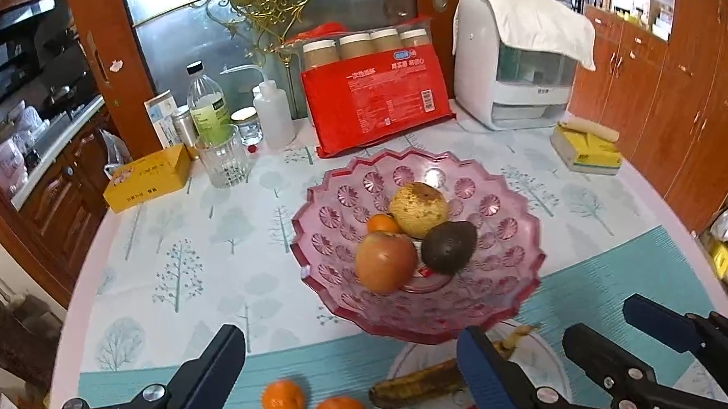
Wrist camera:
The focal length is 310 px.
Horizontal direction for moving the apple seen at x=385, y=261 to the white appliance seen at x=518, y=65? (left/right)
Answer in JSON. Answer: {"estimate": "right"}
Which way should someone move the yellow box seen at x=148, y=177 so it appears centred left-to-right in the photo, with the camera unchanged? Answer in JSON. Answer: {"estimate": "right"}
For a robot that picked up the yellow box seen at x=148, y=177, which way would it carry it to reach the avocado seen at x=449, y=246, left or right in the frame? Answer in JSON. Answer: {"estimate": "right"}
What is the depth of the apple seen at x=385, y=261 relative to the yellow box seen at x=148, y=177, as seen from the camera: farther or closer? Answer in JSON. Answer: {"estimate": "closer"}
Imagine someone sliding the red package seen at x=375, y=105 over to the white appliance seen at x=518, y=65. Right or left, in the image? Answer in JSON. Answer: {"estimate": "right"}
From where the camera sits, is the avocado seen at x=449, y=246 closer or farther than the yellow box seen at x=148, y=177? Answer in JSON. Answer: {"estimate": "closer"}
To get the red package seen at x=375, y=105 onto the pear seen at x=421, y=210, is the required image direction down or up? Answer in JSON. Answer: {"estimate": "down"}
